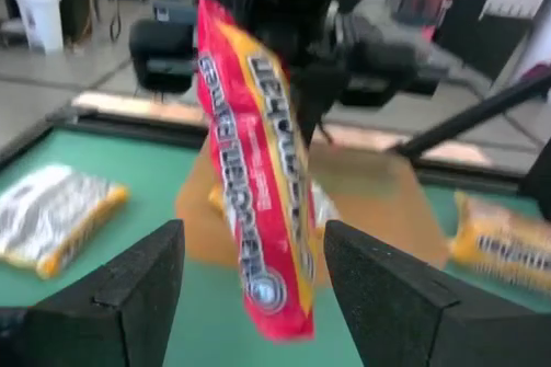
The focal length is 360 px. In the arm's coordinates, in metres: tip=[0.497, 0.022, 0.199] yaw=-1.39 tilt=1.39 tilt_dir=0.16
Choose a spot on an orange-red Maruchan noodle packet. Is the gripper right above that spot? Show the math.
Orange-red Maruchan noodle packet: pixel (257, 149)
Spot straight below the gripper: (248, 279)
Gap right in the image ≈ 0.000 m
Gap up in the image ≈ 0.024 m
Image right, in the arm's axes = (cos(yaw), sin(yaw)) = (cos(-1.39), sin(-1.39)) = (0.180, -0.984)
Image up, in the arm's axes = (-sin(yaw), cos(yaw)) = (0.984, 0.180)
Move = gap right × image right + gap up × image up = 0.000 × (0.180, -0.984) + 0.024 × (0.984, 0.180) = (0.024, 0.004) m
Goal = tip + move = (0.497, 0.022) + (0.024, 0.004) = (0.521, 0.026) m
Distance to move = √(0.024² + 0.004²) = 0.024 m
Lined up (within 0.02 m)? 0.024 ≥ 0.02, so no
